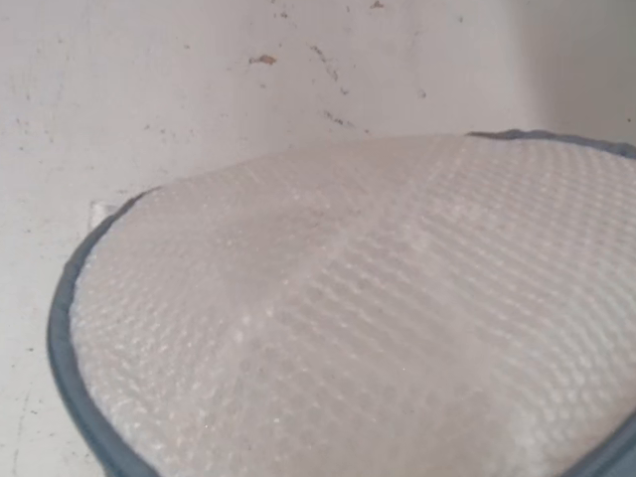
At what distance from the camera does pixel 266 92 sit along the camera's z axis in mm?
260

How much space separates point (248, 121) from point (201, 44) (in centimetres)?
3.1

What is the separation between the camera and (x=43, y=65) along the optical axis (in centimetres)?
22.6

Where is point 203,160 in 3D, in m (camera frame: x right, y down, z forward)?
(-0.041, -0.024, 0.239)

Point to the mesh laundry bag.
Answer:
[379,351]

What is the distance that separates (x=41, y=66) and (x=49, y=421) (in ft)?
0.360

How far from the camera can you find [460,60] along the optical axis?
1.015 ft

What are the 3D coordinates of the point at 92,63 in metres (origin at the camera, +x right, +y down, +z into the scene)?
(-0.077, -0.054, 0.234)

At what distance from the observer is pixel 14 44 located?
22.4 centimetres

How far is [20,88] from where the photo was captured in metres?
0.220

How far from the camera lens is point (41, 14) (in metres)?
0.233

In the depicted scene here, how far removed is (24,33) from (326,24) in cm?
11.5

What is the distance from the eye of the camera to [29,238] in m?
0.203

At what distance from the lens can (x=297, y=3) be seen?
0.923 feet
